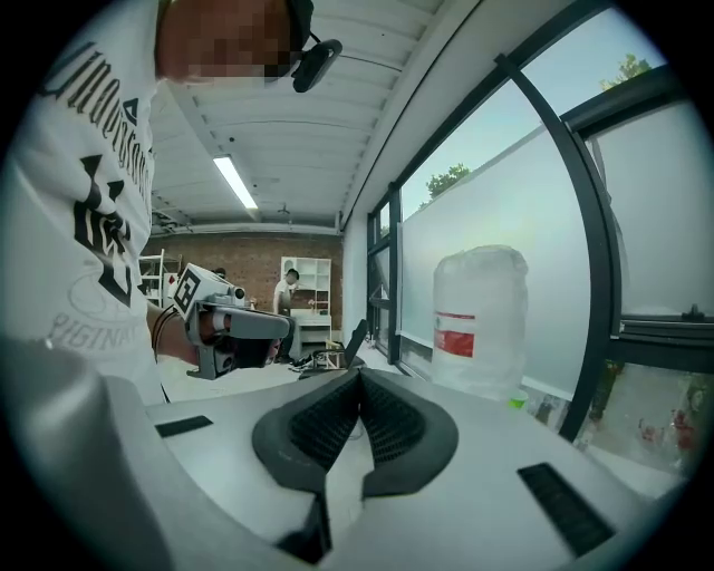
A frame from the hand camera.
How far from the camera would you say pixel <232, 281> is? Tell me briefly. Looking through the camera, pixel <232, 281> is about 120.3 inches away.
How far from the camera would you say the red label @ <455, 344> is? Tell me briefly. Looking through the camera, the red label @ <455, 344> is about 14.2 inches away.
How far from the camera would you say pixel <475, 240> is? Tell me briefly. Looking through the camera, pixel <475, 240> is about 36.0 inches away.
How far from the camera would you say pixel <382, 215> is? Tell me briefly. Looking through the camera, pixel <382, 215> is about 100.5 inches away.
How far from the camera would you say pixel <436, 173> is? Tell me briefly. Looking through the camera, pixel <436, 173> is about 48.8 inches away.
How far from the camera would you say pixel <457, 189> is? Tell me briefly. Looking through the camera, pixel <457, 189> is about 40.1 inches away.
